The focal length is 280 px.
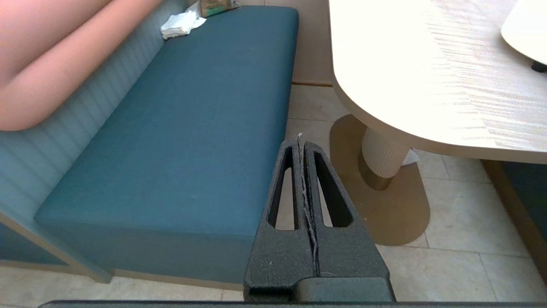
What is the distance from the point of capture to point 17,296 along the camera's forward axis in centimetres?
86.9

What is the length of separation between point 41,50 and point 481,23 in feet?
2.769

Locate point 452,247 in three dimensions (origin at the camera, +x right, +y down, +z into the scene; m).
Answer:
(0.652, 0.322, 0.989)

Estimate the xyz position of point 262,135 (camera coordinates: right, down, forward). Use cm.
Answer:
(-2.7, -5.8, 69.9)

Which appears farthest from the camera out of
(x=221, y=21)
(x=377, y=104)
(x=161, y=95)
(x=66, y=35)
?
(x=221, y=21)

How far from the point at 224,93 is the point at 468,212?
3.399 feet

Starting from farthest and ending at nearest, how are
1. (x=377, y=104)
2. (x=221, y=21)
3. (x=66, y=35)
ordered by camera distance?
1. (x=221, y=21)
2. (x=66, y=35)
3. (x=377, y=104)

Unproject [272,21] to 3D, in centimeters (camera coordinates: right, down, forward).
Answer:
(-0.1, -56.9, 113.7)

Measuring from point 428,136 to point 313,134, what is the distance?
101.7cm

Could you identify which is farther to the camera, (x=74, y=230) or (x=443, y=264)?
(x=443, y=264)

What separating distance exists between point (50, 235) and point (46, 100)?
0.963 feet

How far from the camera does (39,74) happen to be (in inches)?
20.10

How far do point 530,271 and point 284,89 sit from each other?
3.421ft

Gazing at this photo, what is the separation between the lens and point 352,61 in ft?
1.402

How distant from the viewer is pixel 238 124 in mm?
729

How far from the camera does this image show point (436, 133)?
0.326m

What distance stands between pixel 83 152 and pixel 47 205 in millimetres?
154

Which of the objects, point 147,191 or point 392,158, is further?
point 392,158

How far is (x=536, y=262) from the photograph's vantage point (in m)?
0.941

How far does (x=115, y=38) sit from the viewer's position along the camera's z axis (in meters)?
0.687

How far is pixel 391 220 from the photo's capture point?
103.9 cm

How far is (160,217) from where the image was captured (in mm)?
547
